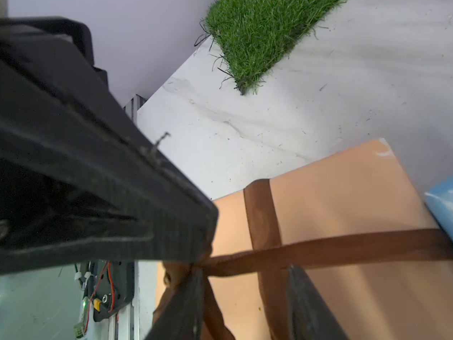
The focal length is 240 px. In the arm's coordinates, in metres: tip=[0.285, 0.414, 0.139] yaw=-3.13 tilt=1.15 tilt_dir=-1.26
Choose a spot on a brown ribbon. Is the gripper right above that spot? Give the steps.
Brown ribbon: at (426, 244)
Going straight down, the gripper lands at: (242, 280)
Error right in the picture: about 0.065 m
Error up in the picture: about 0.015 m
Picture right, in the arm's axes = (cos(yaw), sin(yaw)) = (cos(-3.13), sin(-3.13)) = (-1.000, -0.012)
Picture up, in the arm's axes = (-sin(yaw), cos(yaw)) = (0.012, -1.000)
Move = error right * picture right + error up * picture up = 0.065 * (-1.000, -0.012) + 0.015 * (0.012, -1.000) = (-0.065, -0.016) m
Goal = tip + move = (0.285, 0.414) + (-0.065, -0.016) = (0.220, 0.398) m
Length of the move = sqrt((-0.065)^2 + (-0.016)^2) = 0.067 m
Lined up (within 0.02 m)? 0.067 >= 0.02, so no
